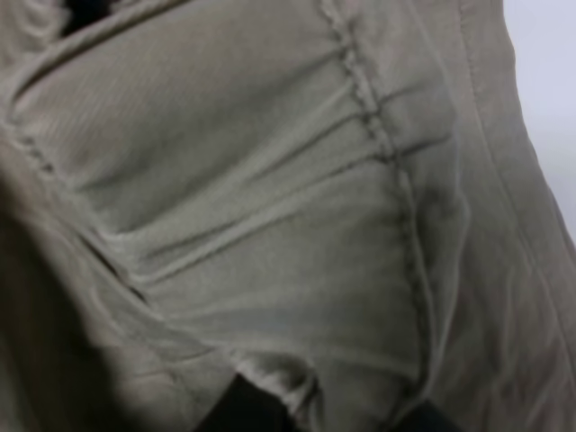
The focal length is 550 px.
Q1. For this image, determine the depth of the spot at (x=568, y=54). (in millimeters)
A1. 250 millimeters.

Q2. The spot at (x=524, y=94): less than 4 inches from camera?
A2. Nope.

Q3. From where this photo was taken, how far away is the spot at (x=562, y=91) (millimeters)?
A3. 249 millimeters.

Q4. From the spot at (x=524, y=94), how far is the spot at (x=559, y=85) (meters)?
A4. 0.019 meters.

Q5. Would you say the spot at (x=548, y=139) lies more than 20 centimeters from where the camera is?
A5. Yep.

